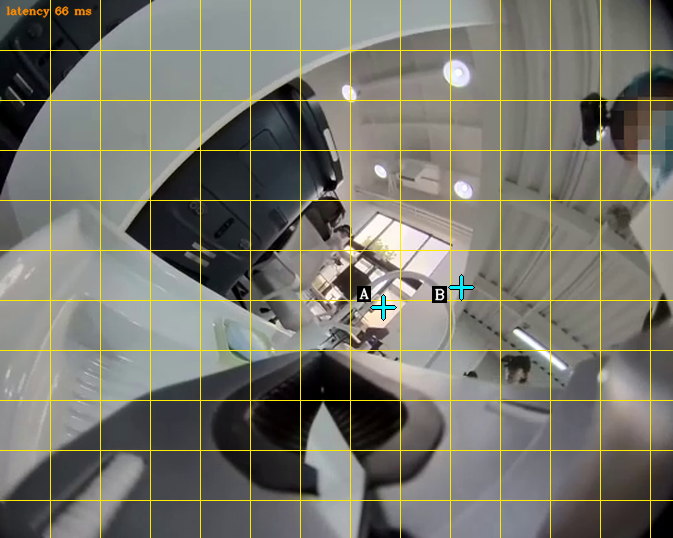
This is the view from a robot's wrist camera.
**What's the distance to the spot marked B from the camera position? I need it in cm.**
339

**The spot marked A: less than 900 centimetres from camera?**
Yes

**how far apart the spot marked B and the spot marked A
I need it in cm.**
224

